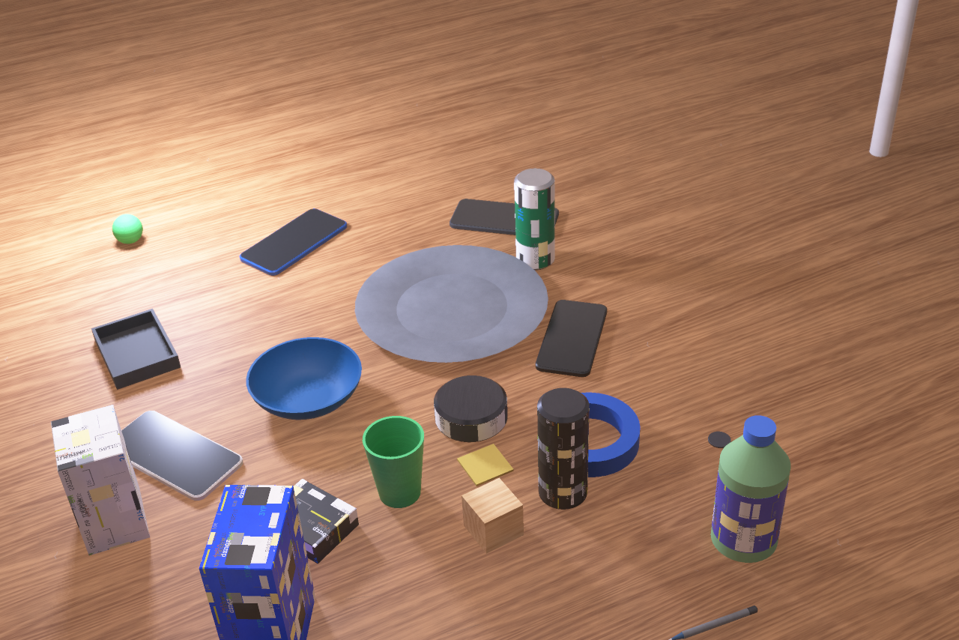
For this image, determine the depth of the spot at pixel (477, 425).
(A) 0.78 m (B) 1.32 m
(B) 1.32 m
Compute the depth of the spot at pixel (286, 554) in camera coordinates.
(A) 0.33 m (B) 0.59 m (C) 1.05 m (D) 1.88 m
(C) 1.05 m
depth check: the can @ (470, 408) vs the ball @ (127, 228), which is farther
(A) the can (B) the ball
(B) the ball
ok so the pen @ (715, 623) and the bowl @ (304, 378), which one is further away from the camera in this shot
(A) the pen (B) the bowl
(B) the bowl
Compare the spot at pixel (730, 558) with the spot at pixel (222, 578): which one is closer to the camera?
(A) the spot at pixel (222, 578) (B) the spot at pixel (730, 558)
(A) the spot at pixel (222, 578)
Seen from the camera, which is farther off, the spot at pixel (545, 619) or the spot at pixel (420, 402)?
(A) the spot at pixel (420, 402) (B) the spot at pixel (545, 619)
(A) the spot at pixel (420, 402)
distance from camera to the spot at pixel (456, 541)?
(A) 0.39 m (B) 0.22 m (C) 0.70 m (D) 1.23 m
(D) 1.23 m
